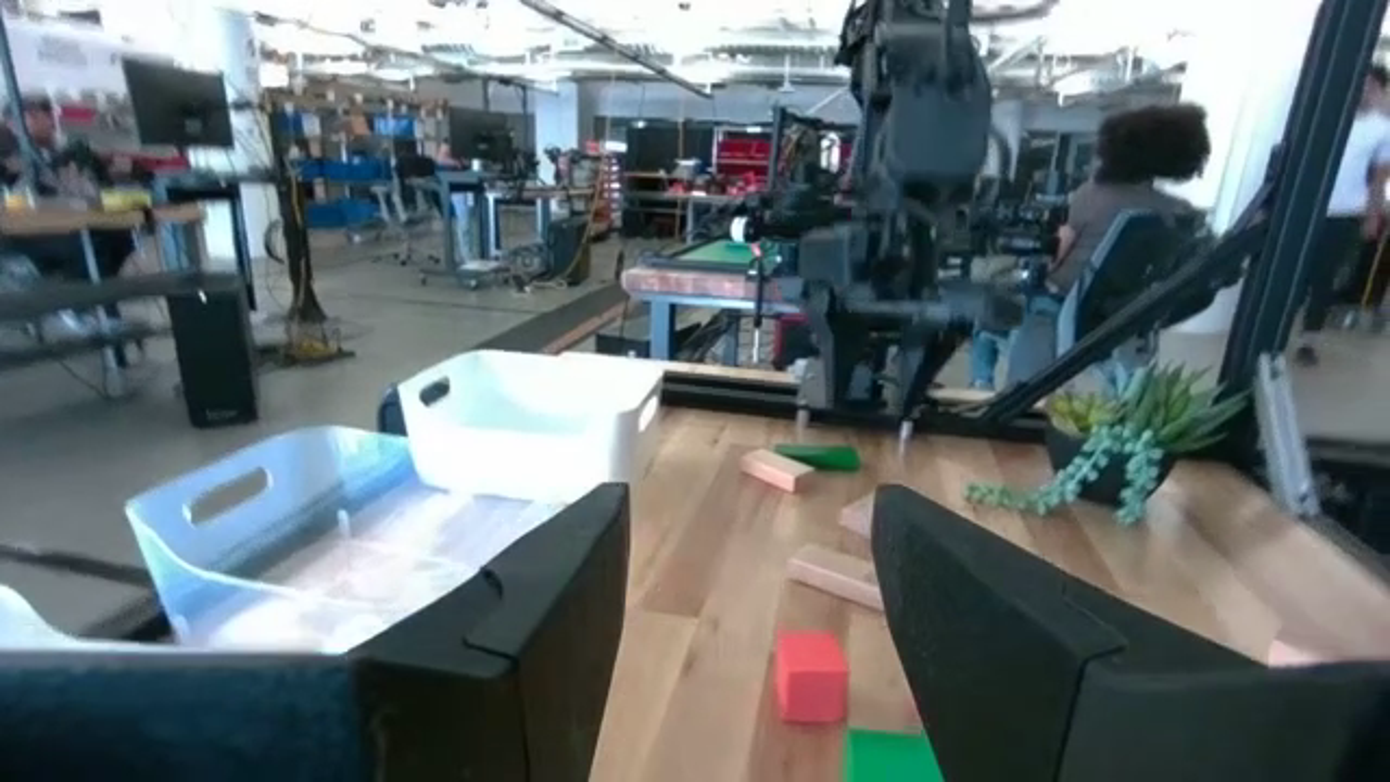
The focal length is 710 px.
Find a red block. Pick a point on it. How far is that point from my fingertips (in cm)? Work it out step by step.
Where the fingertips would meet: at (765, 520), depth: about 11.0 cm
Red block: at (813, 670), depth: about 34.0 cm
Ahead = object depth - fingertip depth = 34.0 - 11.0 = 23.0 cm
Right of the fingertips: about 4.5 cm
Down from the fingertips: about 11.3 cm
Total distance = sqrt(ahead^2 + right^2 + down^2) = sqrt(23.0^2 + 4.5^2 + 11.3^2) = 26.0 cm
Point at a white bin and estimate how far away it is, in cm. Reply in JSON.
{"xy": [548, 446], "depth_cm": 55.5}
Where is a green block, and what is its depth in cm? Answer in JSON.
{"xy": [828, 457], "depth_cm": 65.0}
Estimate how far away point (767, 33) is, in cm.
422.9
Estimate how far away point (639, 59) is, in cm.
435.5
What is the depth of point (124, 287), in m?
2.428
